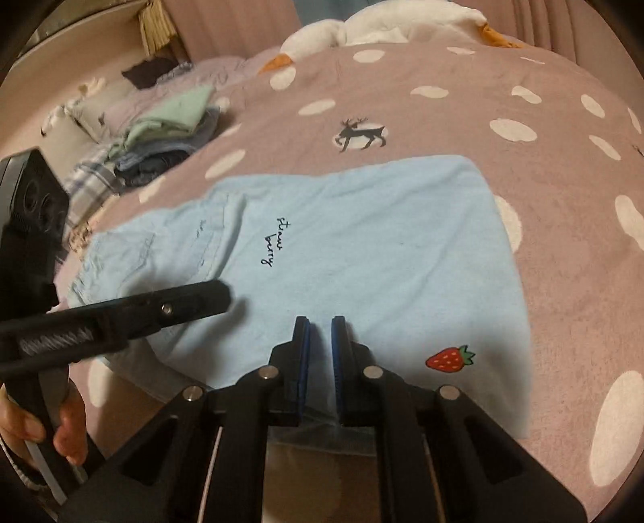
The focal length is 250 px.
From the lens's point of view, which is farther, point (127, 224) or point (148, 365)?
point (127, 224)

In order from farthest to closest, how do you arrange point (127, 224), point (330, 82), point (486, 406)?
point (330, 82), point (127, 224), point (486, 406)

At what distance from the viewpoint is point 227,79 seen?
0.768m

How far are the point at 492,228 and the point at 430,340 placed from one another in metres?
0.082

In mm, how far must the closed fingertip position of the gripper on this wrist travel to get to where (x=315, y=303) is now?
17

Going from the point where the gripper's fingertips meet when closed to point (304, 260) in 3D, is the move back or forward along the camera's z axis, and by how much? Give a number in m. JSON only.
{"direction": "forward", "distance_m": 0.024}

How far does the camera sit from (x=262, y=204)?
0.201 m

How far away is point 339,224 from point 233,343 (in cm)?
10.1

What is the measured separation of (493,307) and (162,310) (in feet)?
0.516

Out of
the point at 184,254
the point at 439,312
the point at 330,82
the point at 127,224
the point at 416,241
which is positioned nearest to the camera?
the point at 439,312

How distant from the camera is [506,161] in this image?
0.555ft

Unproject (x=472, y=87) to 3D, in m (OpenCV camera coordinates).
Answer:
(0.256, -0.303, 0.283)

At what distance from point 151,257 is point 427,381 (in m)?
0.255

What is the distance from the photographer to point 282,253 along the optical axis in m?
0.162

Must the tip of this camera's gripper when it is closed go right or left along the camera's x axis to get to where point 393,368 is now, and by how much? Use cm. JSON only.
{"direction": "right", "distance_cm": 3.0}

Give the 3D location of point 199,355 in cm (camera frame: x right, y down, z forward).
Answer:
(-7.8, 5.7, 13.3)

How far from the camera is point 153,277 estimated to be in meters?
0.189

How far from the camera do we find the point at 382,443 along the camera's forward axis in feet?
0.168

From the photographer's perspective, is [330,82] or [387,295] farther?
[330,82]

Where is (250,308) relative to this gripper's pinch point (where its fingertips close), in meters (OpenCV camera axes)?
(-0.045, -0.009, 0.016)

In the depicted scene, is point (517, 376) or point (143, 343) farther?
point (143, 343)

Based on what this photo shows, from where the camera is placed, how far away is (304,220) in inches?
6.83

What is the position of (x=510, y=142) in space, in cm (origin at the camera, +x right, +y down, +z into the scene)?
(20.3, -13.3, 18.5)

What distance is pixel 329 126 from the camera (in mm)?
301

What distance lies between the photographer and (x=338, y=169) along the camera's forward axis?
0.727ft

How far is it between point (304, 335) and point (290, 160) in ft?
0.719

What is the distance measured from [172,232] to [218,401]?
219 millimetres
